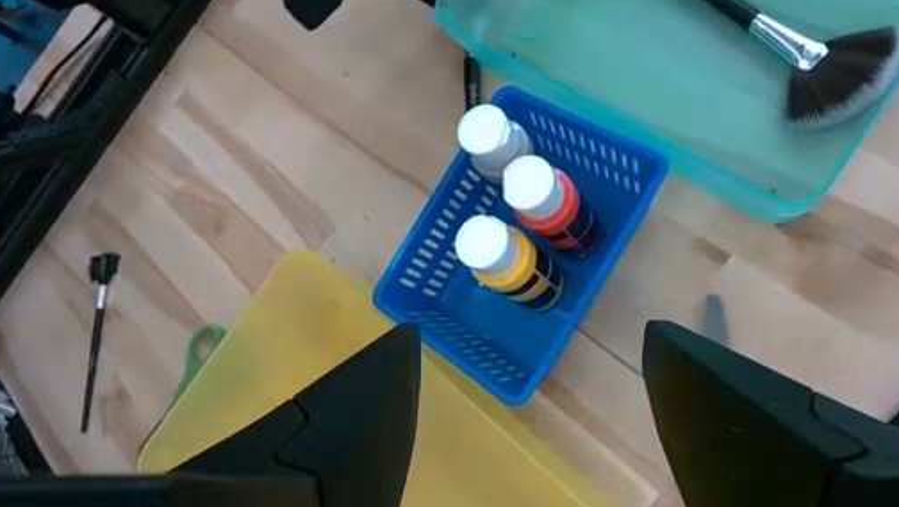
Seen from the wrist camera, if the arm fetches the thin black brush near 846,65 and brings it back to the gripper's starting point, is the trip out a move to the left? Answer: No.
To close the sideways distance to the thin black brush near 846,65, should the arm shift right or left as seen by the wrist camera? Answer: Right.
